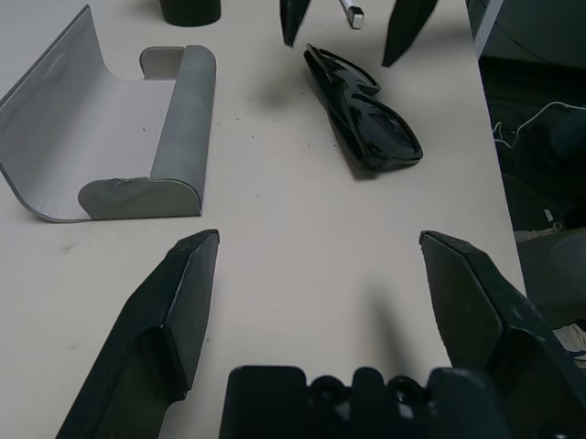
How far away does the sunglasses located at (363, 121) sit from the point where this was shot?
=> about 21.7 centimeters
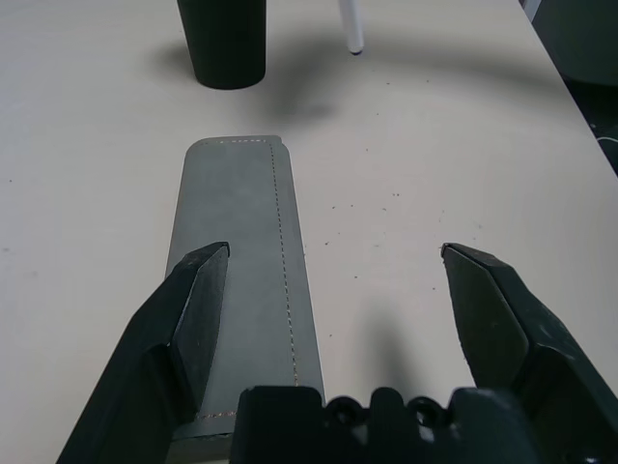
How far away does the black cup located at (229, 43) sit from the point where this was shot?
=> about 28.2 centimeters
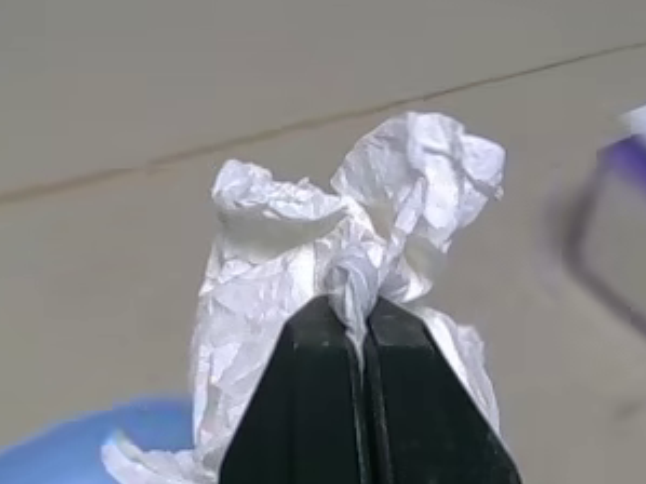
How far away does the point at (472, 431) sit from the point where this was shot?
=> about 9.8 centimeters
